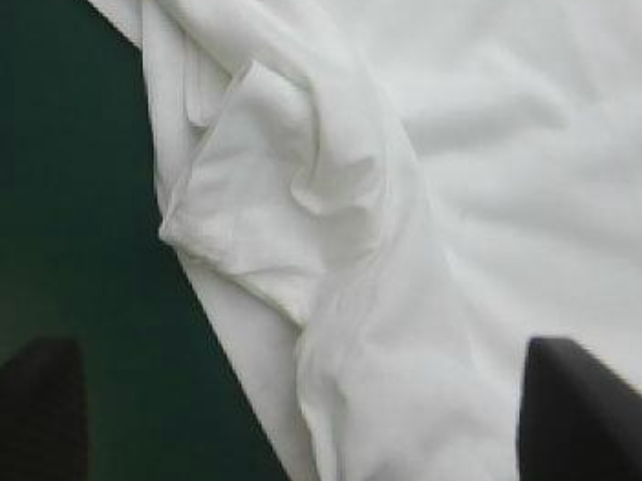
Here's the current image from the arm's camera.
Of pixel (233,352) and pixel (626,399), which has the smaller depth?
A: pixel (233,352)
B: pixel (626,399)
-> B
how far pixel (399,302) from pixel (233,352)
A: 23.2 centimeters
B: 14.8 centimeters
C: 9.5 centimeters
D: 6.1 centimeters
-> D
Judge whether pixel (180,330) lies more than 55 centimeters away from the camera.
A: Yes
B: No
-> B
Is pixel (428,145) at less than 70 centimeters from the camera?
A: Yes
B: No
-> A
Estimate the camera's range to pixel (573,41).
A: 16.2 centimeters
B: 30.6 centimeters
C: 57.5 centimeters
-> B
